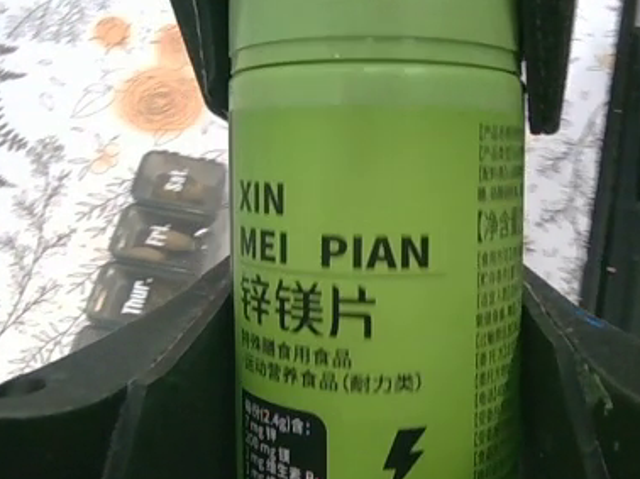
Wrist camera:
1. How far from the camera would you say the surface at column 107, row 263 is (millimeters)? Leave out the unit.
292
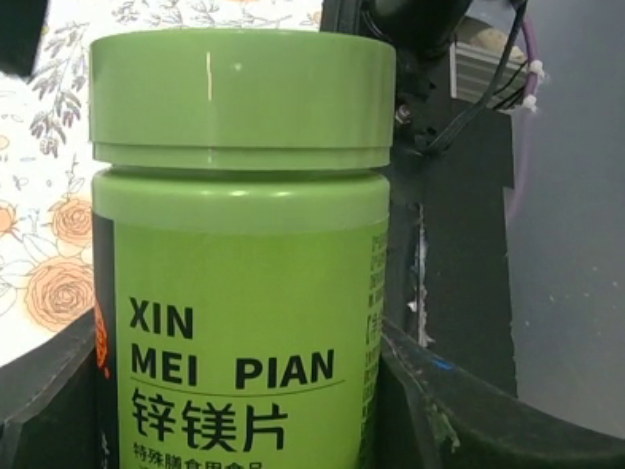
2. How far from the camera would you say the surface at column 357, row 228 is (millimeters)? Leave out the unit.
90
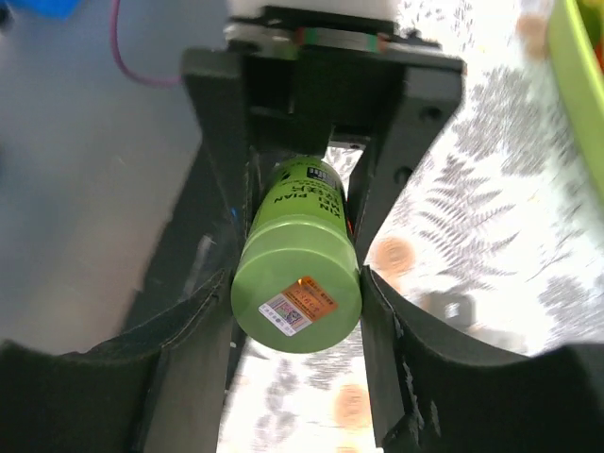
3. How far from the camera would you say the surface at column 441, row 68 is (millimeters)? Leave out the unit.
128
